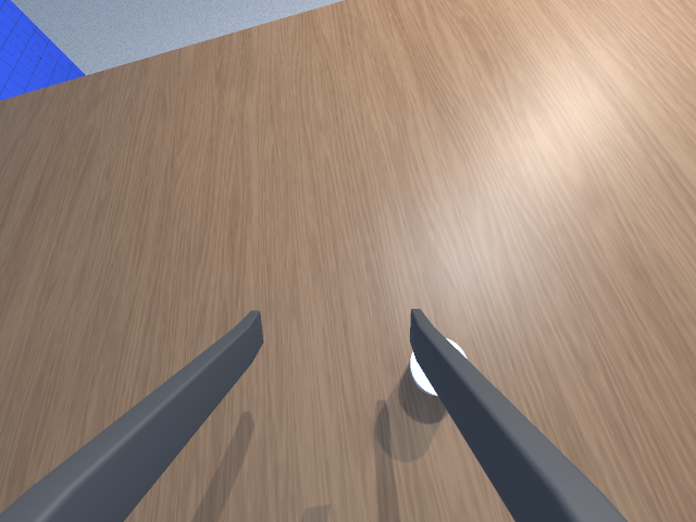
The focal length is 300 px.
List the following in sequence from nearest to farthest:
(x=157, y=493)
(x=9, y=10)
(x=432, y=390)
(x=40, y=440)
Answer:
(x=432, y=390) → (x=157, y=493) → (x=40, y=440) → (x=9, y=10)

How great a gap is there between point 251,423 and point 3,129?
0.517 meters

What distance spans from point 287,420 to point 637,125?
337 millimetres

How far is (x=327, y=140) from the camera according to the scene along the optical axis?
287 mm

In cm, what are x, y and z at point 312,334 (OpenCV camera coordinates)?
(-2.5, 5.2, 21.4)

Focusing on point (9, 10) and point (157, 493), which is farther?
point (9, 10)

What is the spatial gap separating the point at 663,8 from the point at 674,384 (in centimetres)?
34.0

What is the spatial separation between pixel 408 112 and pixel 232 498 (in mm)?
324

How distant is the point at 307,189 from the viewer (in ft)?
0.879

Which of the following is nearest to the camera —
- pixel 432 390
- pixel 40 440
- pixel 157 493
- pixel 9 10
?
pixel 432 390

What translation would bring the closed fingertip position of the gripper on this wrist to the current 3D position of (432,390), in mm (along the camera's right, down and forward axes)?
(51, 39, 21)

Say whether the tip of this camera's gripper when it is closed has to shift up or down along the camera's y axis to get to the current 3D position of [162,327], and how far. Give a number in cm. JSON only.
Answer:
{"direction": "down", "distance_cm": 2.2}

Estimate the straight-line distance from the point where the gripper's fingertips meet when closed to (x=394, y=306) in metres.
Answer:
0.080

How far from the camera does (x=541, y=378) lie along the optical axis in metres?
0.179

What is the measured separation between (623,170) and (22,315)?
504 millimetres

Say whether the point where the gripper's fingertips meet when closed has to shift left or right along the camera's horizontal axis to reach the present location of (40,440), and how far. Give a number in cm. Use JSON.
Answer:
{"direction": "left", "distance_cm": 21.5}

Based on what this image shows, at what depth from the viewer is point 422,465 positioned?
172 millimetres

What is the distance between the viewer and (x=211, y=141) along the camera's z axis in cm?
31.6

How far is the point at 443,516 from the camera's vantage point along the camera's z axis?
162mm

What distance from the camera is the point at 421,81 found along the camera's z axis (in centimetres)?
29.8

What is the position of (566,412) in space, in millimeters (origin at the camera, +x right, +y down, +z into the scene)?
(122, 85, 171)

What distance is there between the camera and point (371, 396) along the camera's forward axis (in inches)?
7.54

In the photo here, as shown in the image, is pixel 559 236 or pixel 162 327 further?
pixel 162 327

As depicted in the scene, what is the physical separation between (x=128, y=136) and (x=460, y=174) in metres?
0.361

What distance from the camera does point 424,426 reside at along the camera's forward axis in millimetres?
180

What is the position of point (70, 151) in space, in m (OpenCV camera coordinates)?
(-0.322, -0.127, 0.353)
